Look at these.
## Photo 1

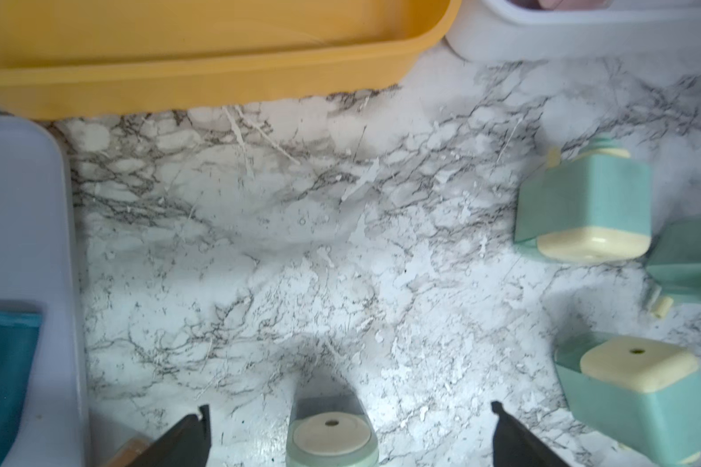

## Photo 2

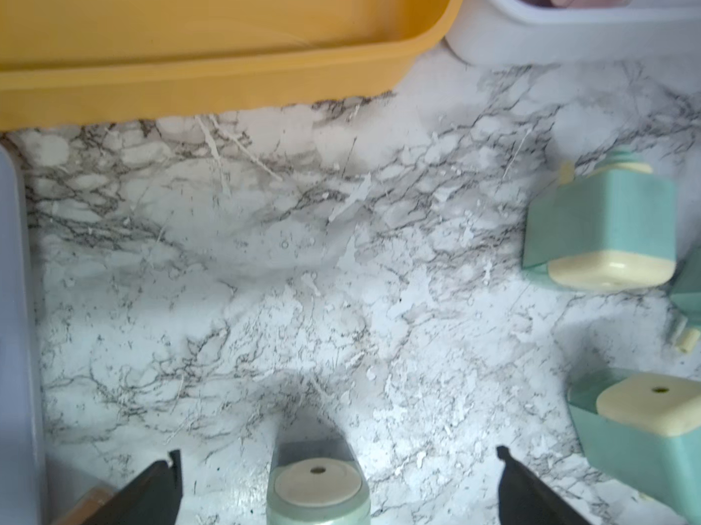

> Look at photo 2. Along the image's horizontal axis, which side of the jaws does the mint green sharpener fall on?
right
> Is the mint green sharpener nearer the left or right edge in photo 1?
right
